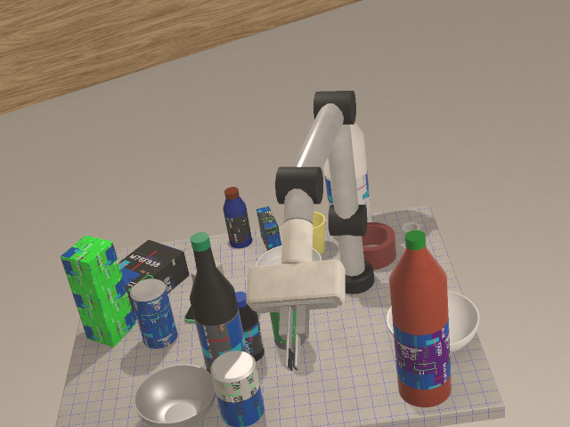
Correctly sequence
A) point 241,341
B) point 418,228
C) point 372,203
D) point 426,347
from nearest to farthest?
point 426,347 < point 241,341 < point 418,228 < point 372,203

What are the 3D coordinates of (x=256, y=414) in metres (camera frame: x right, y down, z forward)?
(-0.048, 0.331, 1.446)

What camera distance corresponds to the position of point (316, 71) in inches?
188.02

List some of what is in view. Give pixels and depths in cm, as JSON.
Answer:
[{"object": "can", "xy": [154, 313], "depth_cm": 160.0}, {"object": "bowl", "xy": [175, 396], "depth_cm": 152.4}]

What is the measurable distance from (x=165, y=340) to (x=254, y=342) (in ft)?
0.60

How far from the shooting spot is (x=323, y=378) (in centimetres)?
152.6

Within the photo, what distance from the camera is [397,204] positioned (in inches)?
140.01

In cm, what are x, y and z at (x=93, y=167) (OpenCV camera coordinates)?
(-91.0, -21.7, 417.1)

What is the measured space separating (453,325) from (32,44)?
12.306ft

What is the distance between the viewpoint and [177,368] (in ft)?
5.00

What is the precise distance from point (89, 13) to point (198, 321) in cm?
372.5

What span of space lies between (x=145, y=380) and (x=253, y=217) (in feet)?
7.00

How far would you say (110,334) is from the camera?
1.66 metres

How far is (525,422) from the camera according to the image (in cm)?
250.5

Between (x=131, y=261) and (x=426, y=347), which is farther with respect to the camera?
(x=131, y=261)

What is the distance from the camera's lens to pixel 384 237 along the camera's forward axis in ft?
5.96

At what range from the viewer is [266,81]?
4.75 metres

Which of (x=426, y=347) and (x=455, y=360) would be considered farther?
(x=455, y=360)
